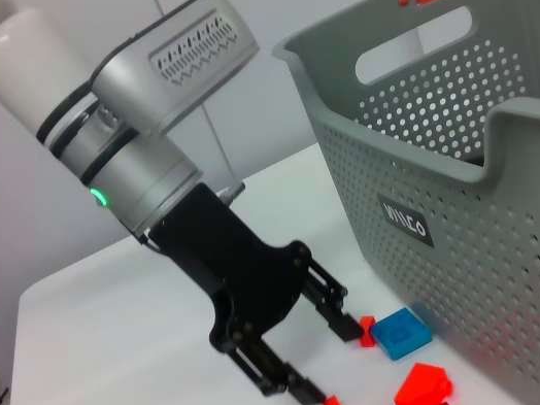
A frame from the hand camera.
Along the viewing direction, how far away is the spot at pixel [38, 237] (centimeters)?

76.4 cm

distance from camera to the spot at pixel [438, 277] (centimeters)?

33.9 cm

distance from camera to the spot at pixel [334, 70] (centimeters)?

47.8 cm

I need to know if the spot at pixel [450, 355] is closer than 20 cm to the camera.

no

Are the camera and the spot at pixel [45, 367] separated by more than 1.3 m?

no

